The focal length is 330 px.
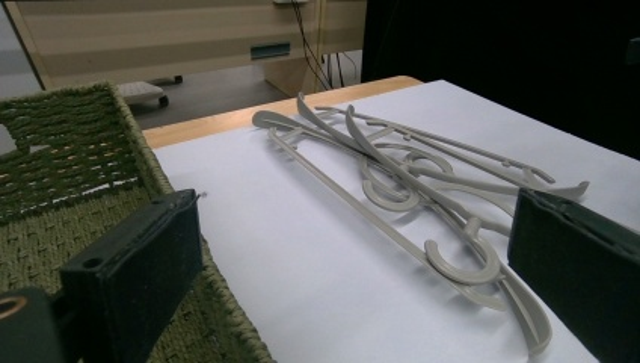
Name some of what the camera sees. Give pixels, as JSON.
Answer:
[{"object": "hangers", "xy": [408, 188]}]

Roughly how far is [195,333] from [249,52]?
4.836 feet

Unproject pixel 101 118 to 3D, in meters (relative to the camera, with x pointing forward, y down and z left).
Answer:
(0.308, -0.059, 0.207)

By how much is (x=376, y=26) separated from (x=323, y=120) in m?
1.158

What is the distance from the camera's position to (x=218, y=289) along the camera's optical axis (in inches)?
5.41

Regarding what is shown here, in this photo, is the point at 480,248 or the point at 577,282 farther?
the point at 480,248

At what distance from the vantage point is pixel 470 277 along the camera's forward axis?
278mm

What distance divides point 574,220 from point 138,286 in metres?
0.093

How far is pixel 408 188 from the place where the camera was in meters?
0.392

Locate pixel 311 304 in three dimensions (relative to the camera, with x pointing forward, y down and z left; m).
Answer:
(0.266, 0.100, 0.007)

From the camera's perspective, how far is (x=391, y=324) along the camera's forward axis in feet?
0.845

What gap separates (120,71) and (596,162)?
1.450 m

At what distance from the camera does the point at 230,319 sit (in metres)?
0.128

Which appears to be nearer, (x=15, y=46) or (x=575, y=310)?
(x=575, y=310)

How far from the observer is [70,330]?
55 millimetres

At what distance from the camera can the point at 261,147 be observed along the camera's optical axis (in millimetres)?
446

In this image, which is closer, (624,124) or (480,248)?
(480,248)

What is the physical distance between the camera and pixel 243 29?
142.8cm
